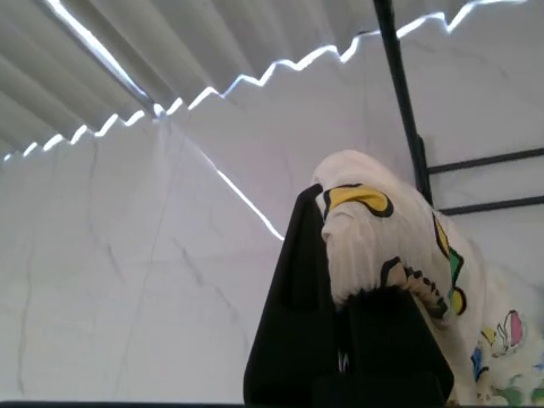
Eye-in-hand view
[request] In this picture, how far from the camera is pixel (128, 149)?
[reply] 69.1 inches.
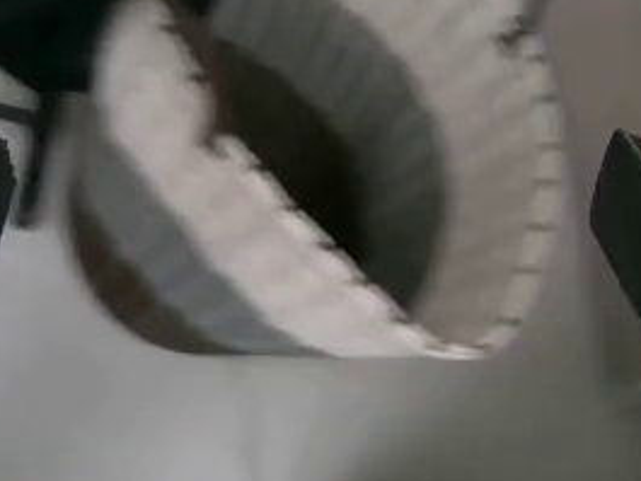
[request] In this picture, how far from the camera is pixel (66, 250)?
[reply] 35.7 inches.
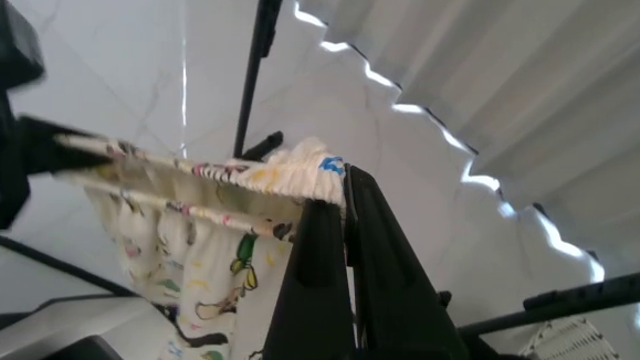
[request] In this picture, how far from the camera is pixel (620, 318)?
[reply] 50.3 inches.
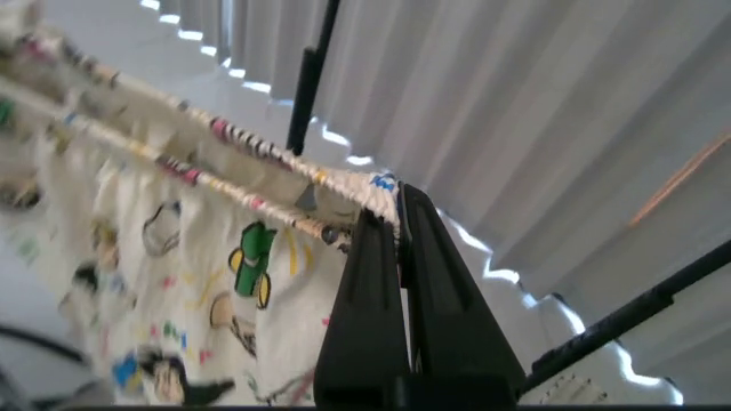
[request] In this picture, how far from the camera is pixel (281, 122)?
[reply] 70.4 inches.
